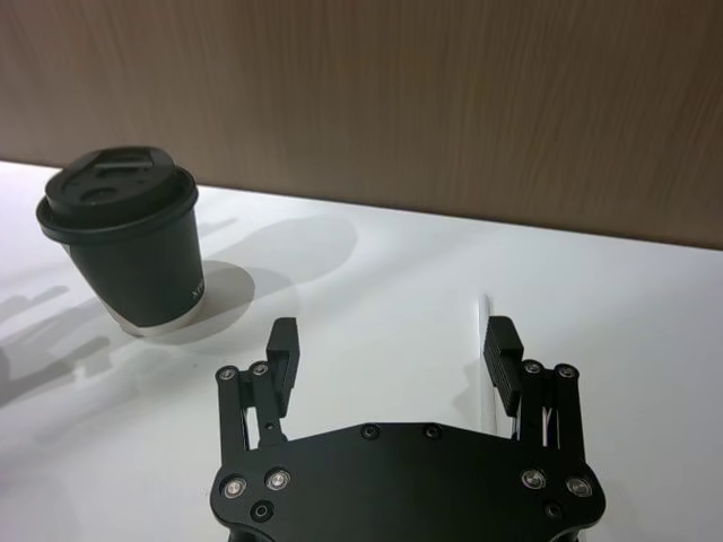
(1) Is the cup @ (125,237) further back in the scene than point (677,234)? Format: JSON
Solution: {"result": false}
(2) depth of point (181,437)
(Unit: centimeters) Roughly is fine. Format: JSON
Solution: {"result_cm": 24}
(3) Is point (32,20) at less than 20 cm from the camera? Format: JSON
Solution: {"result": false}
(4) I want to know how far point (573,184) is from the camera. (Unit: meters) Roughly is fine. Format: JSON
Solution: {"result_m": 0.37}
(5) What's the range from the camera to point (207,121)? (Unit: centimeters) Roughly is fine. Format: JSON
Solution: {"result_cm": 43}
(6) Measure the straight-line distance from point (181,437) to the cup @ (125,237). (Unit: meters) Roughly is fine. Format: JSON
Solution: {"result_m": 0.11}
